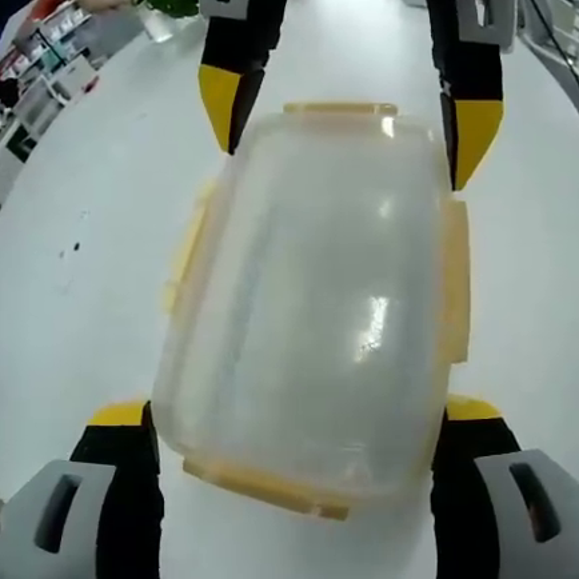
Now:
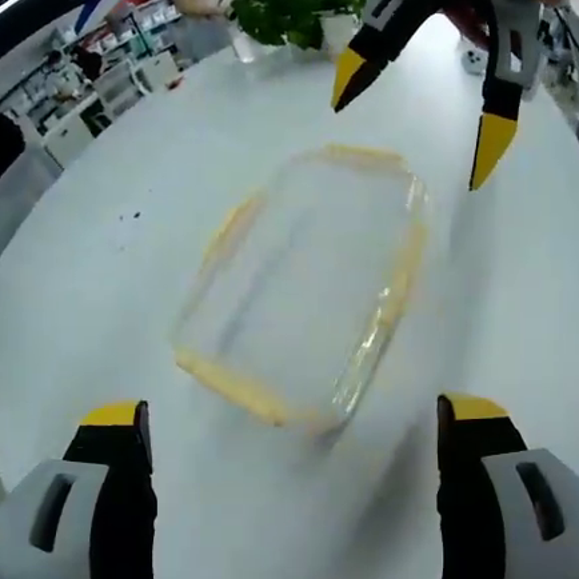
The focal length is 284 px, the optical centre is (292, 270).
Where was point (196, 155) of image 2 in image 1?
[128, 156]
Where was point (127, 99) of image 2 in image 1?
[49, 114]
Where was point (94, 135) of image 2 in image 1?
[23, 161]
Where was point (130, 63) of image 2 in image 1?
[44, 79]
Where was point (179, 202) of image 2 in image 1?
[122, 217]
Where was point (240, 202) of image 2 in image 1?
[192, 200]
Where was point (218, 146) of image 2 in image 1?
[149, 139]
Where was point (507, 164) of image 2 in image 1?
hidden
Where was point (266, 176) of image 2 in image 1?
[214, 161]
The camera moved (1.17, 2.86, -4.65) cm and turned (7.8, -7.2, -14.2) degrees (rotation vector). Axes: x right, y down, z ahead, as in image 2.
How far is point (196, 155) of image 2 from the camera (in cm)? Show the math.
In image 1: (128, 156)
Lens distortion: too large to triangulate
Estimated depth ~ 38.8 cm
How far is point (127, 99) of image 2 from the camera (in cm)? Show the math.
In image 1: (49, 114)
Lens distortion: too large to triangulate
Estimated depth ~ 201.4 cm
